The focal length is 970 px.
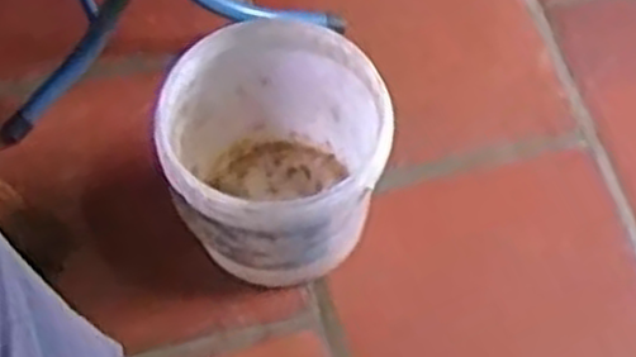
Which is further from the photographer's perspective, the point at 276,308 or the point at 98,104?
the point at 98,104

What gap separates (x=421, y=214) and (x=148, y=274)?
29.2 centimetres

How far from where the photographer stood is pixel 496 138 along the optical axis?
109.9 cm

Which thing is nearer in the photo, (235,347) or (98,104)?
(235,347)

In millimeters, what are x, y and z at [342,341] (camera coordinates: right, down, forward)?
(25, 161, 960)

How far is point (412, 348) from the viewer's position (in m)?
0.999

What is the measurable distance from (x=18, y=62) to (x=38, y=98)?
72 millimetres

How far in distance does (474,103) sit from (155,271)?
0.408 meters

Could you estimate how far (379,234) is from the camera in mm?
1034

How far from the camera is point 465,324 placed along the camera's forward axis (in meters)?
0.999

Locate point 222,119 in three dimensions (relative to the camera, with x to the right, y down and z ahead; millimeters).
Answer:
(-99, -61, 1011)

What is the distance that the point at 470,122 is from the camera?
1.111 meters

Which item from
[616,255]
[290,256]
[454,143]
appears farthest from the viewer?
[454,143]

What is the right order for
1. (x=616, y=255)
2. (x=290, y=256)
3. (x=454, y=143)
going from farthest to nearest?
(x=454, y=143), (x=616, y=255), (x=290, y=256)

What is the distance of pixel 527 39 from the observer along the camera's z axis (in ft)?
3.664

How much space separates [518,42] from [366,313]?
0.366 m

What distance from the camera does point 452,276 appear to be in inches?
40.01

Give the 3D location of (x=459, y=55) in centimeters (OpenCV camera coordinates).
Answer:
(16.7, -14.6, 113.7)

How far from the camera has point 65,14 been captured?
1.065m

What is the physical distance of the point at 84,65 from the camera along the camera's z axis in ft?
3.410

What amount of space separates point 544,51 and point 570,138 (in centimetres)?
11.0

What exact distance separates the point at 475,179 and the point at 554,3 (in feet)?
0.910
